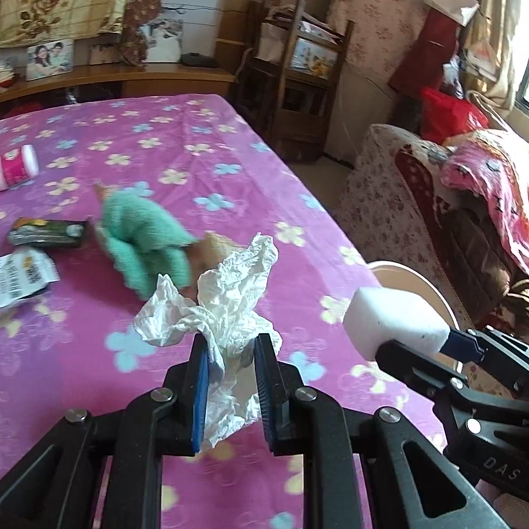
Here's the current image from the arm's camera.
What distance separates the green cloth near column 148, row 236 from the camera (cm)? 21.1 cm
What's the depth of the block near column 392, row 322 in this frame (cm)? 11.8 cm
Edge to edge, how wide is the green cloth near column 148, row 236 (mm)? 63 mm
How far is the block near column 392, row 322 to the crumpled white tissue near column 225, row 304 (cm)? 8.3 cm
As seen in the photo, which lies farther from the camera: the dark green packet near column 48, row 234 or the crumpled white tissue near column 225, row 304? the dark green packet
